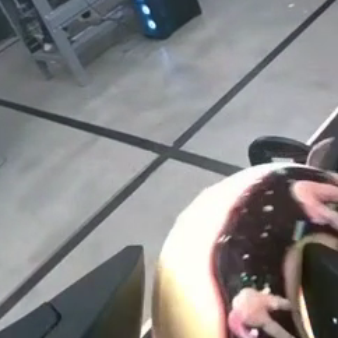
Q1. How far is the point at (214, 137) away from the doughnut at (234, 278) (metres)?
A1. 2.32 meters

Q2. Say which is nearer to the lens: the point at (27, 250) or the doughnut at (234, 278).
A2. the doughnut at (234, 278)

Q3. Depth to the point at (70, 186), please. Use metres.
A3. 2.50 meters

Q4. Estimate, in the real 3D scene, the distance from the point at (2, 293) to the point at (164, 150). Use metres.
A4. 1.08 meters

